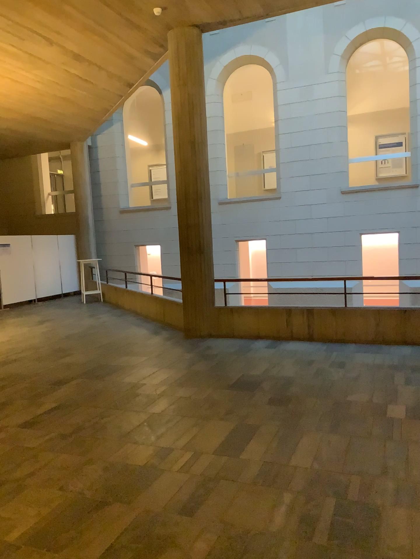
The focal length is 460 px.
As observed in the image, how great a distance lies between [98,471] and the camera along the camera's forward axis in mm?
3178

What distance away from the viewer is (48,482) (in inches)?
121

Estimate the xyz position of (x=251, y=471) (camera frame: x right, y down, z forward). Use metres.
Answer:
(0.28, 1.31, 3.08)

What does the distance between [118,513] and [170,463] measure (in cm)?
64

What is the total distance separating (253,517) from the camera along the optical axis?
257cm

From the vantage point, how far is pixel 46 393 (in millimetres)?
4777

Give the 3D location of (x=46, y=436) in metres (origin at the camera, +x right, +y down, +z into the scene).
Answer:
(-1.33, 1.33, 3.78)

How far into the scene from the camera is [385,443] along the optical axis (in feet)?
11.0

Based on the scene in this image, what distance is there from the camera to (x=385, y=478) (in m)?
2.91

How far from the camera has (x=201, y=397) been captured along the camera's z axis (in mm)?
4527

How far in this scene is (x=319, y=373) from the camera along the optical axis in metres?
4.99

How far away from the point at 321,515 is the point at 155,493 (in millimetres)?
1000

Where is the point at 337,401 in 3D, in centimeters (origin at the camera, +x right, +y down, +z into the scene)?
(115, 116, 418)

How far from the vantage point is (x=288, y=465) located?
313 centimetres
